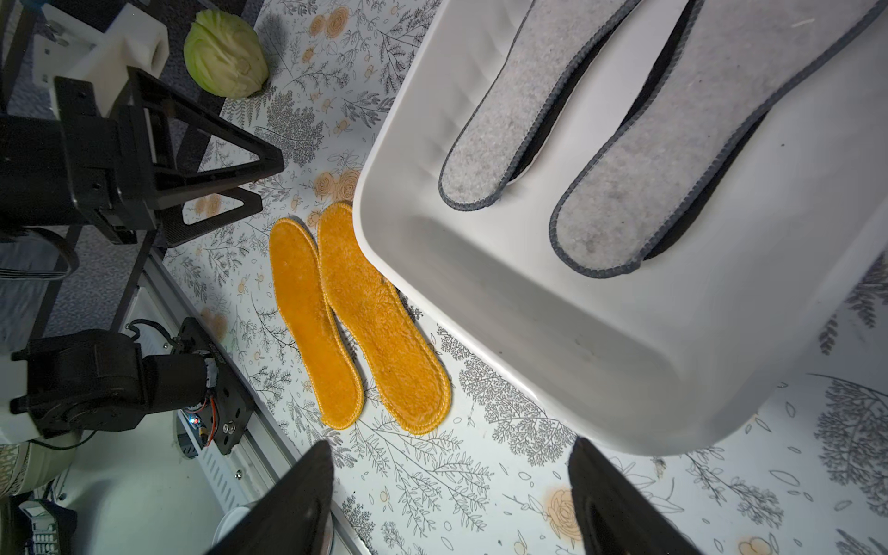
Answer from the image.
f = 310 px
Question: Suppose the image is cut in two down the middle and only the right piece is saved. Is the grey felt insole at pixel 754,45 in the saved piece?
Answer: yes

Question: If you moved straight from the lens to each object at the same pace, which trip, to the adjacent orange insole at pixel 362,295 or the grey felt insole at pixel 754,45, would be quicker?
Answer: the grey felt insole

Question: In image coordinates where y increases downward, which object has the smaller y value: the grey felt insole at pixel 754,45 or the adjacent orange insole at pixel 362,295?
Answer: the grey felt insole

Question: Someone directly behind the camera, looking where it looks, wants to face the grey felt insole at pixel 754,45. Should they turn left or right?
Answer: right

